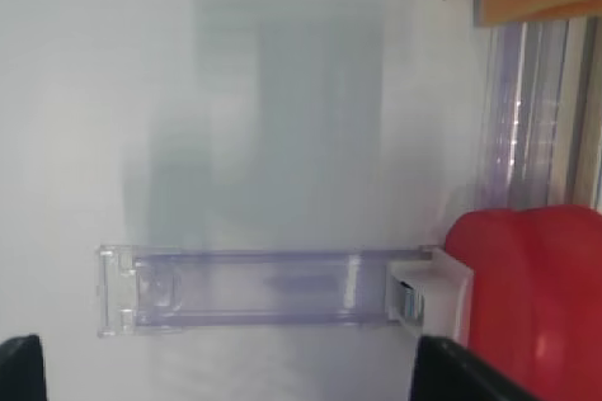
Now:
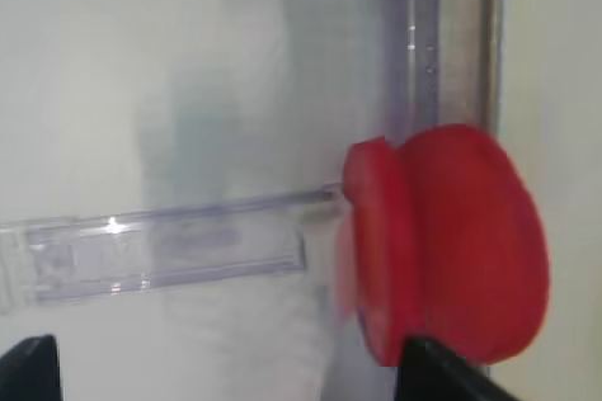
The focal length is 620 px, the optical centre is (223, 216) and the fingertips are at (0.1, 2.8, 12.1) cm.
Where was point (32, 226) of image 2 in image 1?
[140, 252]
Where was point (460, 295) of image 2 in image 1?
[590, 363]
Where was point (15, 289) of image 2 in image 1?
[113, 312]
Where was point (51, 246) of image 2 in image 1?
[155, 274]
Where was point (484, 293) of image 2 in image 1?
out of view
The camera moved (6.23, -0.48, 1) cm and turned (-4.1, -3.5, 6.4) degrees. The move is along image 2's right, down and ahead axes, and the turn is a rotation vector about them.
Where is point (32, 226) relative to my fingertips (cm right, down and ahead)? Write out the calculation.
In image 1: (140, 252)
Lens distortion: small
Corrected for the turn = (140, 252) rotated by (4.1, 3.5, -6.4) degrees = (180, 214)
Disparity in x = 180 - 32 = 148 px
Pixels from centre = 180 - 223 = -43 px
Depth = (focal length * move right - pixels from centre * move ahead) / disparity = (620 * 6.23 - (-43) * 1) / 148 = (3862.6 - (-43)) / 148 = 3905.6 / 148 = 26.4 cm
Right of the camera = (x - centre x) * depth / focal length = (32 - 223) * 26.4 / 620 = -8.1 cm
Down from the camera = (y - centre y) * depth / focal length = (226 - 216) * 26.4 / 620 = 0.4 cm
Offset = (right, down, depth) - fingertips = (-8.1, 0.4, 26.4) - (0.1, 2.8, 12.1) = (-8.2, -2.4, 14.3) cm
If I closed now, would that point be between the fingertips? no
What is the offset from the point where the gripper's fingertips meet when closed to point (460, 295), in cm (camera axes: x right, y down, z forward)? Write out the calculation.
In image 1: (590, 363)
Lens distortion: small
Corrected for the turn = (590, 363) rotated by (4.1, 3.5, -6.4) degrees = (650, 277)
Disparity in x = 650 - 460 = 190 px
Pixels from centre = 650 - 223 = 427 px
Depth = (focal length * move right - pixels from centre * move ahead) / disparity = (620 * 6.23 - 427 * 1) / 190 = (3862.6 - 427) / 190 = 3435.6 / 190 = 18.1 cm
Right of the camera = (x - centre x) * depth / focal length = (460 - 223) * 18.1 / 620 = 6.9 cm
Down from the camera = (y - centre y) * depth / focal length = (295 - 216) * 18.1 / 620 = 2.3 cm
Offset = (right, down, depth) - fingertips = (6.9, 2.3, 18.1) - (0.1, 2.8, 12.1) = (6.8, -0.5, 6.0) cm
If I closed now, would that point be between the fingertips? no
